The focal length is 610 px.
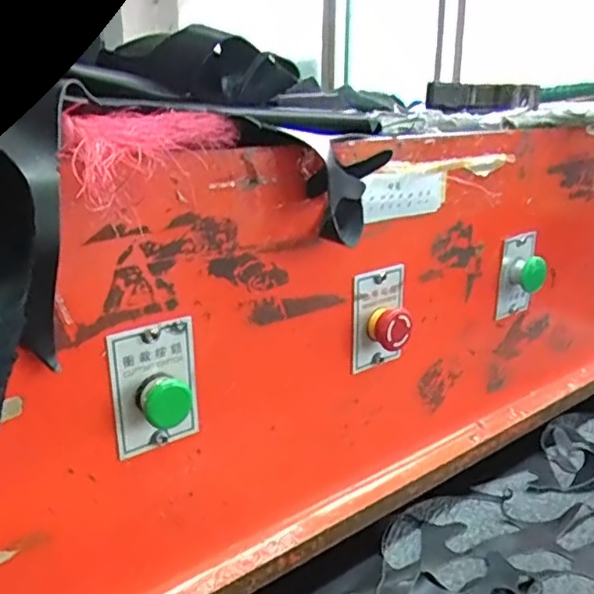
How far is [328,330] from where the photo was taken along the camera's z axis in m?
0.501

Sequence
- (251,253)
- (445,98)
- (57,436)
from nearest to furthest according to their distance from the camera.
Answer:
(57,436) < (251,253) < (445,98)

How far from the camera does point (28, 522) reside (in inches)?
15.05

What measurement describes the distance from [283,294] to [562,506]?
0.425m

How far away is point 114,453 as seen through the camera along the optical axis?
1.335 feet

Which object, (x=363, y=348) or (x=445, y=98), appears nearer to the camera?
(x=363, y=348)

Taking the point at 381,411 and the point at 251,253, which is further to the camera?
the point at 381,411

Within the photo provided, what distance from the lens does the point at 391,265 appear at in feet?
1.747

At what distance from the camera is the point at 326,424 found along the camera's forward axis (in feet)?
1.760

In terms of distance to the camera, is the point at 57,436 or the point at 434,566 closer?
the point at 57,436

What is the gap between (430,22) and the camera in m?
1.942

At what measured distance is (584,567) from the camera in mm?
583

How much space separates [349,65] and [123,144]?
7.824 feet

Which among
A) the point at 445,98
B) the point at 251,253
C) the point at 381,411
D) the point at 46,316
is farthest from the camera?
the point at 445,98

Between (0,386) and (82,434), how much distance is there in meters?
0.122

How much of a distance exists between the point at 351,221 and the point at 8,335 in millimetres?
256

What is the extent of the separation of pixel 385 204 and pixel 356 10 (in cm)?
212.1

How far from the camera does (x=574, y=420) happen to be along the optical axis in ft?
2.740

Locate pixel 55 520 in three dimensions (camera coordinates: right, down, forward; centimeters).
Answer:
(-15.6, 14.4, 39.3)

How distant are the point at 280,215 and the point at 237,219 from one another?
0.038 metres

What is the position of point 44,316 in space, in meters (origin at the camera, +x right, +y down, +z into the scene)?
(-0.142, 0.011, 0.343)

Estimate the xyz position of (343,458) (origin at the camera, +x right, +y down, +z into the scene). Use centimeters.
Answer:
(4.4, 15.1, 57.1)

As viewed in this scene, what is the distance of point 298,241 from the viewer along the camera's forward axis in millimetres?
451
